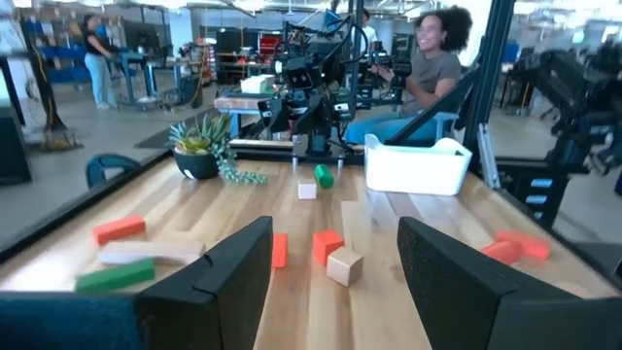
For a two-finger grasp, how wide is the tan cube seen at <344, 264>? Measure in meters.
0.044 m
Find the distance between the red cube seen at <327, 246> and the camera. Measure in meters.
That's 0.387 m.
